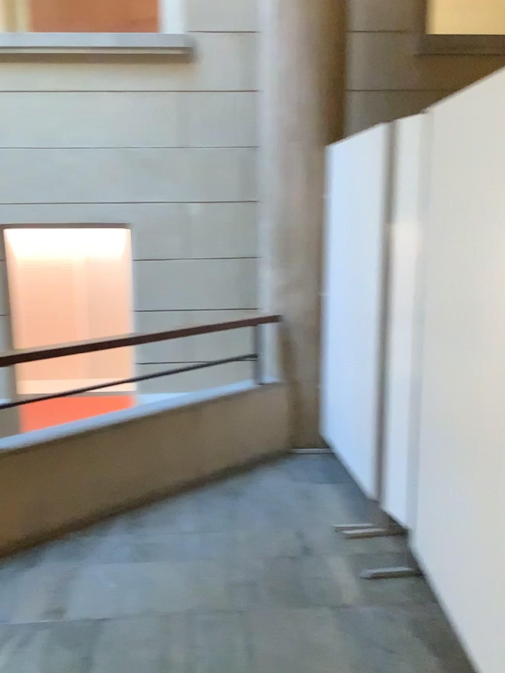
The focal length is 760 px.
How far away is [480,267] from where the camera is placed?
7.12 feet

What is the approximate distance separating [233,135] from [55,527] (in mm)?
2762

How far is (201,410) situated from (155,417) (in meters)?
0.37

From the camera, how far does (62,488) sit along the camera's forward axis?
3.78 m

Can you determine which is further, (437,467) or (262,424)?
(262,424)

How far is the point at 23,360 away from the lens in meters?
3.61

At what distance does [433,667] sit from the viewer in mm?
2583

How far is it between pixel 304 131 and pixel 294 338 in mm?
1292

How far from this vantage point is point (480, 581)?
7.04ft

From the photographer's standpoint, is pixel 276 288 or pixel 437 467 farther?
pixel 276 288

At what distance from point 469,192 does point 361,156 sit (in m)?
1.47

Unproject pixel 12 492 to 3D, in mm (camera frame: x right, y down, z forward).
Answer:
(-1145, 743, 3568)

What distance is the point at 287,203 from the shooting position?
473 centimetres

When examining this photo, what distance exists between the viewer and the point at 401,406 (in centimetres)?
318

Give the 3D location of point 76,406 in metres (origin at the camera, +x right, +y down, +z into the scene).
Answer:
(-0.94, 0.37, 4.01)

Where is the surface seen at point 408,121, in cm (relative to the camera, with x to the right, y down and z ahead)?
(60, -83, 297)

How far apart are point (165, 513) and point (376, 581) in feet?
4.14

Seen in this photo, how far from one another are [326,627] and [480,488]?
3.36 feet

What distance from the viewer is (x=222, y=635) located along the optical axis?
277cm

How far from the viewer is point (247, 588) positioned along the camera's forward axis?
123 inches
